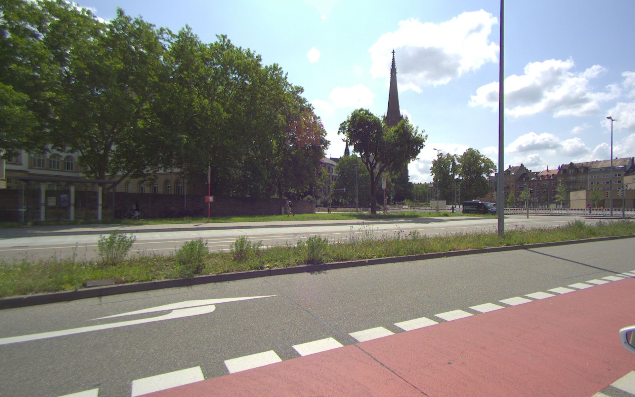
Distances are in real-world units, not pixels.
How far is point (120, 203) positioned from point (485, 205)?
152 feet

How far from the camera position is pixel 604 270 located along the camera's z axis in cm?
726

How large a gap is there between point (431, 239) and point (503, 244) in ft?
8.42

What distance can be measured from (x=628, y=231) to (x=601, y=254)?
29.0 feet

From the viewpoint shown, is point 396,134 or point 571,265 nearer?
point 571,265

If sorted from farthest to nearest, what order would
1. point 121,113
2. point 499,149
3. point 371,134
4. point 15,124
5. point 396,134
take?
point 371,134 → point 396,134 → point 121,113 → point 15,124 → point 499,149

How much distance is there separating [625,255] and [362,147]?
87.9 feet

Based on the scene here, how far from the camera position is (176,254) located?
6.71m

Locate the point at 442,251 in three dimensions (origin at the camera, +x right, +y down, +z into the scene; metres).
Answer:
(3.34, 1.33, 8.91)

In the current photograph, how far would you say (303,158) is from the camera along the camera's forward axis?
150 feet

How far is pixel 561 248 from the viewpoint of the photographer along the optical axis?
33.8 ft

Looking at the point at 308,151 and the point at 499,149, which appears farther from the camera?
the point at 308,151

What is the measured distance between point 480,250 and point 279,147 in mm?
42823

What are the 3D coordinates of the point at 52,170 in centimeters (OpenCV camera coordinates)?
(-4550, -500, 5529)

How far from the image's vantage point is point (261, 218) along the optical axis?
23.3 metres

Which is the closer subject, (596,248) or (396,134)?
(596,248)

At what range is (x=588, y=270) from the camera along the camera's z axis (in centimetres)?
715

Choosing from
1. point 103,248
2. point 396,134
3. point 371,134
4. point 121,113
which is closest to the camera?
point 103,248

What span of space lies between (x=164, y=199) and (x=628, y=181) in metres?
83.1

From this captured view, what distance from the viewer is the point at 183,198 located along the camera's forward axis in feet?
110

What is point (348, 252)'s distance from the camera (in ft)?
24.9

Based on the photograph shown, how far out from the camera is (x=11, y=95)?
17849 millimetres

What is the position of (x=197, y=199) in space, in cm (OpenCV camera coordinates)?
(-1318, -9, 3507)
